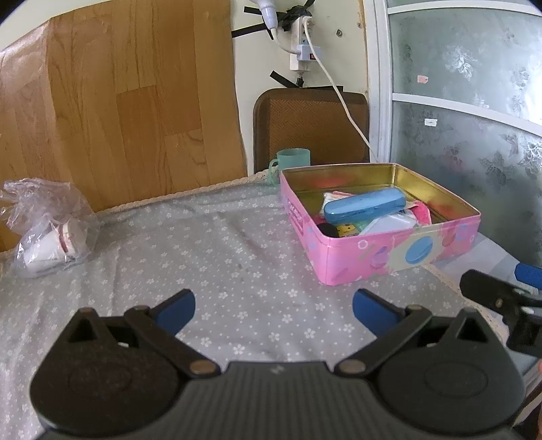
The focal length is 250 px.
Input: How far does the teal mug lie from the point of view of this shot, in centimeters? Just the number. If it isn't there, say N/A.
Output: 56.5
Input: Are the camera and the pink tin box located at (359, 257) less than 60 cm apart? If it isn't there, say N/A.
Output: yes
Input: Point to the grey flowered tablecloth. If it isn't there, say N/A.
Output: (203, 257)
Input: If you measured straight from the spot at (142, 77) to the spot at (267, 224) with a ruler, what would you get, in centimeters? Just the number.
Output: 40.9
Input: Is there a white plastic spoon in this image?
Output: no
